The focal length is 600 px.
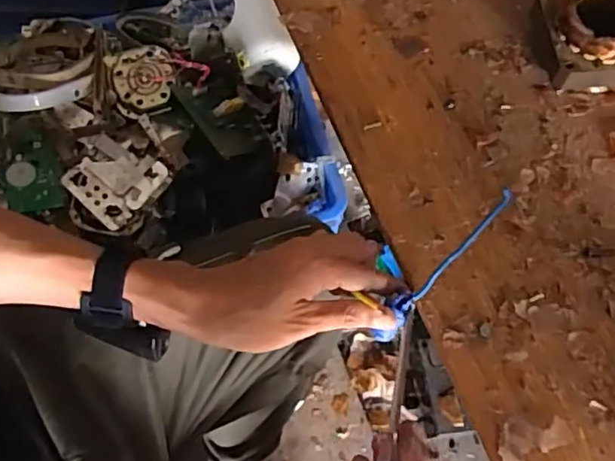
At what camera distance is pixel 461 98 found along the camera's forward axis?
0.479 meters

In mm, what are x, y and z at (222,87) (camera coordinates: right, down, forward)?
(-123, -207, 836)

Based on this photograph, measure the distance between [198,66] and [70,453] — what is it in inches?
20.14

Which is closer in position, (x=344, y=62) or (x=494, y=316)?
(x=494, y=316)

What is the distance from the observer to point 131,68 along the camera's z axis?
0.796m

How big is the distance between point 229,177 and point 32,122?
0.910 feet

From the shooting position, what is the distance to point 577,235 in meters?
0.432

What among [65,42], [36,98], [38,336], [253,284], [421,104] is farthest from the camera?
[65,42]

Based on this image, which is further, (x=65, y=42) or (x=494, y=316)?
(x=65, y=42)

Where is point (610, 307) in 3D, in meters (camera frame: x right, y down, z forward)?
(0.198, 0.049, 0.411)

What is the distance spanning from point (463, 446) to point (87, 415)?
0.744 metres

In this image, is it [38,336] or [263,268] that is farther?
[38,336]

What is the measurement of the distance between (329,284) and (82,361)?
27.0cm

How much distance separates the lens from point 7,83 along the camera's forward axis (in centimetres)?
76.3

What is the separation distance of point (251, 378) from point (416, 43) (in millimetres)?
372

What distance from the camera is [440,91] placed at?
483 mm

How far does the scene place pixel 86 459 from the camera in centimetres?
49.4

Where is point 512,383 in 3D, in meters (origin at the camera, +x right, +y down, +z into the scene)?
(0.128, 0.095, 0.396)

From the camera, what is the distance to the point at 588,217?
0.439 meters

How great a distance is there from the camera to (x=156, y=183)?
2.538 ft

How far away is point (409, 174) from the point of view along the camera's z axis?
0.454 m

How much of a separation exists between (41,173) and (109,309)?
18.01 inches

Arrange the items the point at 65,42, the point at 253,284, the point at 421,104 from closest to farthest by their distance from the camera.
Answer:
the point at 253,284, the point at 421,104, the point at 65,42
